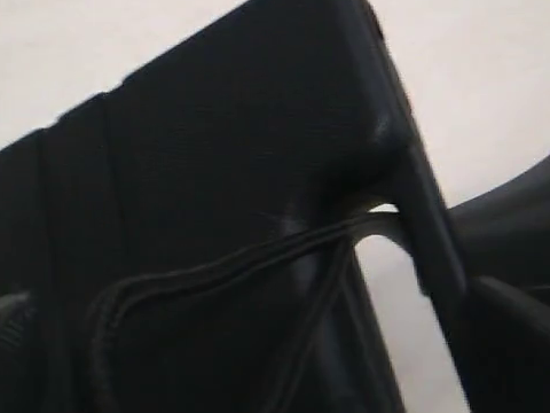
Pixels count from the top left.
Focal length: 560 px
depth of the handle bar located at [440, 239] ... 174 millimetres
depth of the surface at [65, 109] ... 362 millimetres
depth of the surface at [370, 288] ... 391 millimetres
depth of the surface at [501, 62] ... 540 millimetres
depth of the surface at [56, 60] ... 375 millimetres
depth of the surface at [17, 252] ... 250 millimetres
